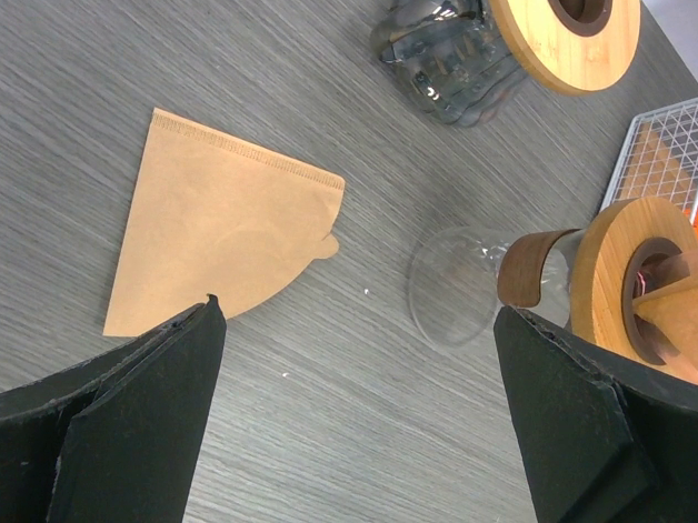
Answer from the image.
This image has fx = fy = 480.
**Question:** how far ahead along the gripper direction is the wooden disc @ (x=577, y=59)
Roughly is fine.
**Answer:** 0.17 m

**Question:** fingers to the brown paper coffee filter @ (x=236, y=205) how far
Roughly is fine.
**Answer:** 0.14 m

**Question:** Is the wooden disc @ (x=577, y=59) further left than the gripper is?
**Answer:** nope

